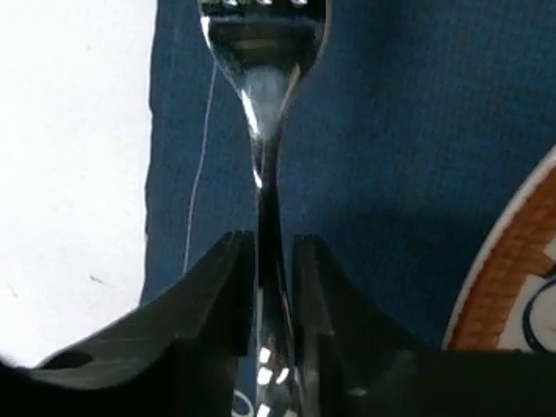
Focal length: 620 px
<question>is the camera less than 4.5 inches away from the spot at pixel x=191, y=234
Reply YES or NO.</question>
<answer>NO</answer>
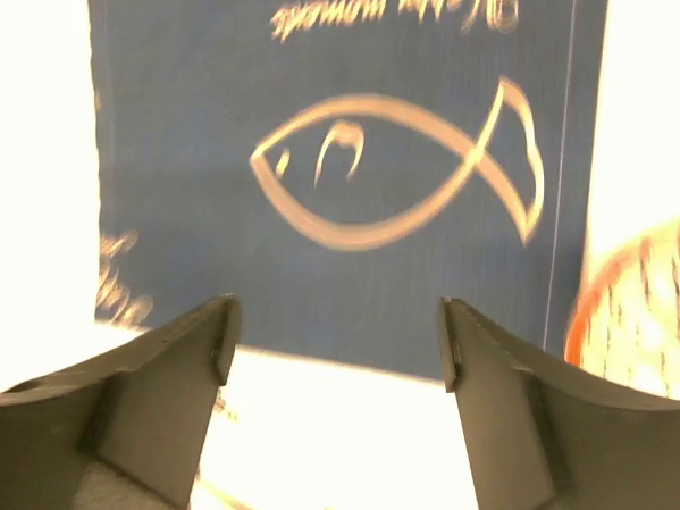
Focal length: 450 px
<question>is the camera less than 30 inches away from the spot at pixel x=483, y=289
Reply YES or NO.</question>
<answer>YES</answer>
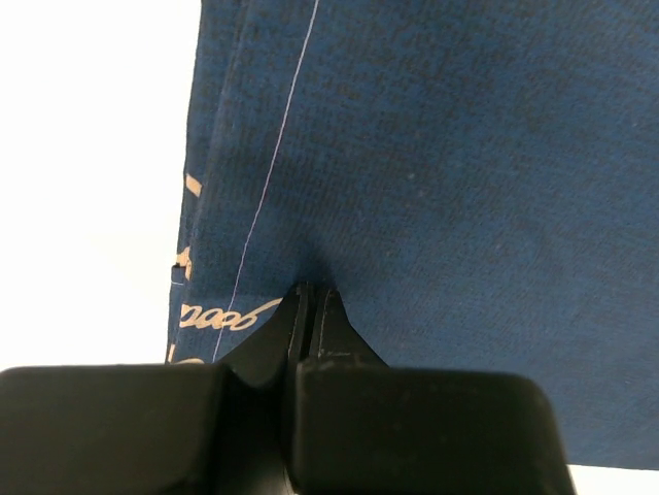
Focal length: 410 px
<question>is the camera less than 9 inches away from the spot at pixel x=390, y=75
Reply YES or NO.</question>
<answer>YES</answer>
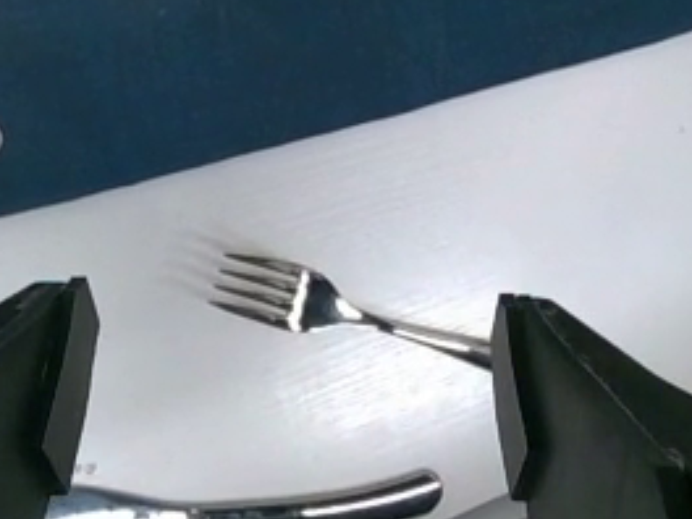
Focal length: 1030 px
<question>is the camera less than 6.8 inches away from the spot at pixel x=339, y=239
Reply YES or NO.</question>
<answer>NO</answer>
